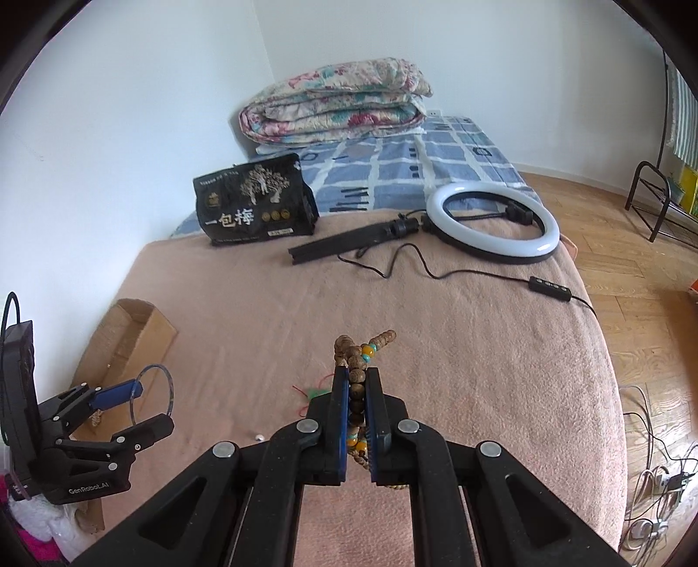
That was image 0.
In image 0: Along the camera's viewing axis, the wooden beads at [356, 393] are 4.2in out.
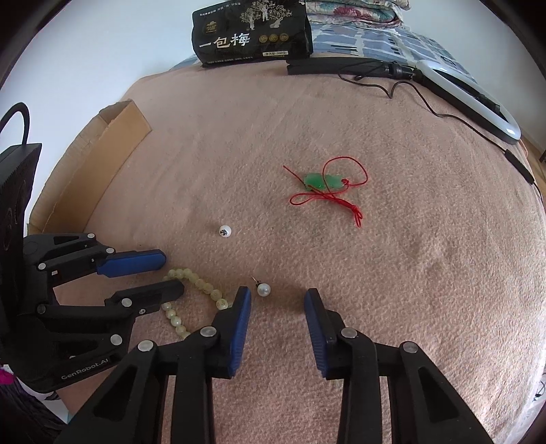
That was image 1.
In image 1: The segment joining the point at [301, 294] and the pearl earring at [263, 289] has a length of 1.0in.
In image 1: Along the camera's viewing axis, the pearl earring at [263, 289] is 5.1in out.
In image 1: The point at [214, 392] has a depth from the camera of 4.3in.
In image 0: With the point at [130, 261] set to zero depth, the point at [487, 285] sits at -8.6in.
